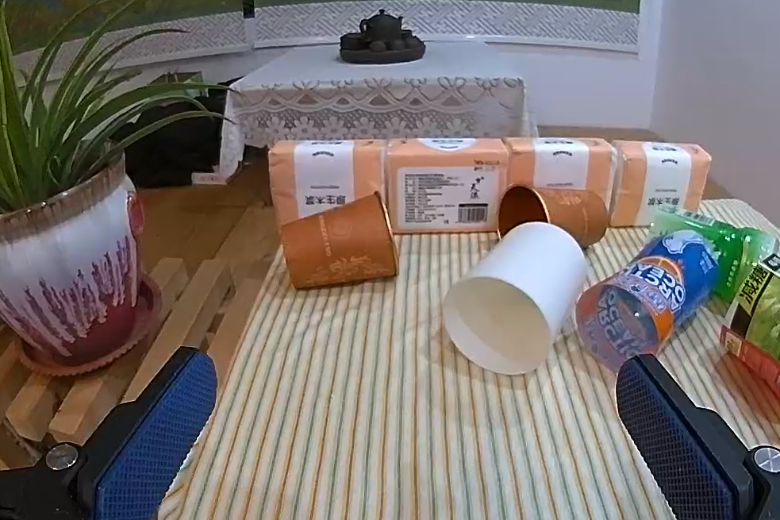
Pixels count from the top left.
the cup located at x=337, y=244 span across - 0.060 m.
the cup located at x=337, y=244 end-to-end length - 0.085 m.
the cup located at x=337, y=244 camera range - 0.371 m.
